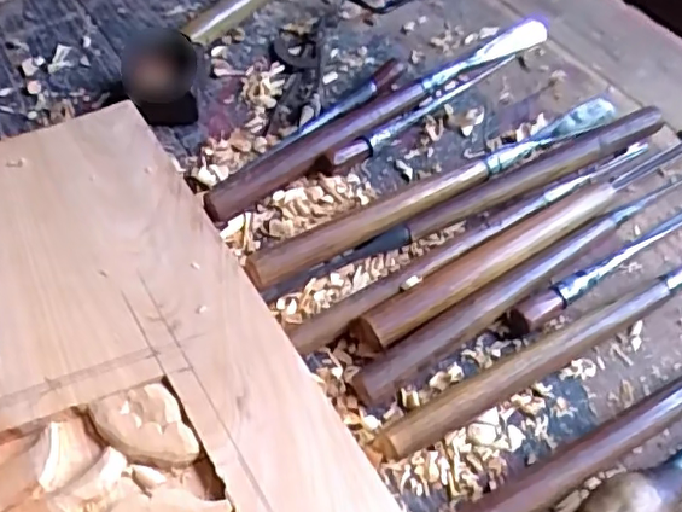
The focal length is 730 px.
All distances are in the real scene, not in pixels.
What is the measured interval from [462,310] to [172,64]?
0.250 metres

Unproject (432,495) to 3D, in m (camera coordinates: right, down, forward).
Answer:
(0.040, 0.105, 0.320)

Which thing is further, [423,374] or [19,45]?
[19,45]

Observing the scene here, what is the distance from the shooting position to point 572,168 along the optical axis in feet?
1.376

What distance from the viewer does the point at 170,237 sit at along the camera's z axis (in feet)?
1.075

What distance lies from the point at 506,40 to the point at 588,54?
0.181 feet

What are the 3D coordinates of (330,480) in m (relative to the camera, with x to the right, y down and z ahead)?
(-0.004, 0.081, 0.264)

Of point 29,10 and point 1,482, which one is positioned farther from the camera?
point 29,10

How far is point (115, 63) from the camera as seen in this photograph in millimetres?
500

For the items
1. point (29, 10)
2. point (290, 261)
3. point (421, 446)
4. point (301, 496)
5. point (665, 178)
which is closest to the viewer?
point (301, 496)

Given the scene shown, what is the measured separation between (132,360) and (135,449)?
3.8 cm

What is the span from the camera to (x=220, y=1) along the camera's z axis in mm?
533

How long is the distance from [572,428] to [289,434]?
0.141 m

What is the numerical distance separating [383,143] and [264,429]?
0.217 metres

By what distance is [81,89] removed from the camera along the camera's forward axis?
479mm

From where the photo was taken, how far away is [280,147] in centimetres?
43.7

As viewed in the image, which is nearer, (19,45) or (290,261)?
(290,261)

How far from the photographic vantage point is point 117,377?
0.288 m

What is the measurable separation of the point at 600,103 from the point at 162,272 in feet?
0.977

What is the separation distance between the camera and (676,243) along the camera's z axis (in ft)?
1.293

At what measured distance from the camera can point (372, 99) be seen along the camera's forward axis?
45.9 centimetres

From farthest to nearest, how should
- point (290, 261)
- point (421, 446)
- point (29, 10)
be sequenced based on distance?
point (29, 10), point (290, 261), point (421, 446)

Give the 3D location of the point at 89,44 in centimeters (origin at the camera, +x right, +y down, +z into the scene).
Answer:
(-17.9, -15.1, 51.1)
